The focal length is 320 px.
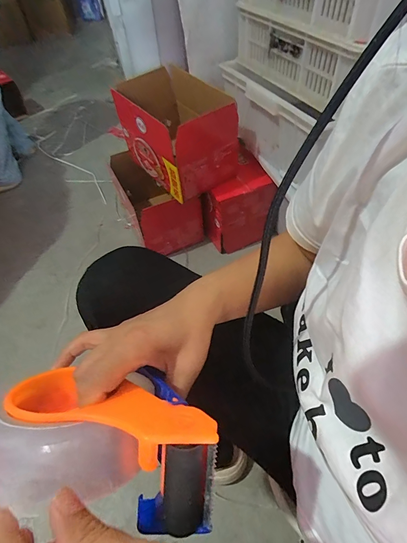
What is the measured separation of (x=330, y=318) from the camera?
214 millimetres

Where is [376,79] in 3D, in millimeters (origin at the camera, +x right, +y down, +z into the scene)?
(117, -129, 215)

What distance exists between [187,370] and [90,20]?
2694 millimetres

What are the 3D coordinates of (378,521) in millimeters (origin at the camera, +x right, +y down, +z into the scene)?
(89, 127, 161)

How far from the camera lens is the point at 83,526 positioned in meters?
0.154

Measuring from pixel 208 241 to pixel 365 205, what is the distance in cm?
82.4

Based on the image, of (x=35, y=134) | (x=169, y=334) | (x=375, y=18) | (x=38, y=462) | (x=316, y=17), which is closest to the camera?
(x=38, y=462)

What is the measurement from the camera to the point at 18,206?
1174 mm

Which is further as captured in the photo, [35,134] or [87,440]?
[35,134]

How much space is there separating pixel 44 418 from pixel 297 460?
0.826ft

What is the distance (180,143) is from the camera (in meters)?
0.697

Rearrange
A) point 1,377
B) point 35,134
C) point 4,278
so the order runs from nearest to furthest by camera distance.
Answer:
point 1,377, point 4,278, point 35,134

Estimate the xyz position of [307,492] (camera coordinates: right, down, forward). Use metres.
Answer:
(0.097, 0.208, 0.299)

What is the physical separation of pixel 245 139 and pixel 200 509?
808 millimetres

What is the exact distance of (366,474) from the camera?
181mm

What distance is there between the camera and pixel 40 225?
1150 mm

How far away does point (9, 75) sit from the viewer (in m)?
1.838

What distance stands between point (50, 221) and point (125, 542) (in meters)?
1.169

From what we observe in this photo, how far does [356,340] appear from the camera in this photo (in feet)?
0.626

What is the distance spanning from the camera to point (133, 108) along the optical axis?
32.35 inches

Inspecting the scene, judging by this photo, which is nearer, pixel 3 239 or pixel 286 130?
pixel 286 130

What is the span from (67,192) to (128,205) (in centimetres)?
32.2

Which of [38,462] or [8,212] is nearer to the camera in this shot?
[38,462]
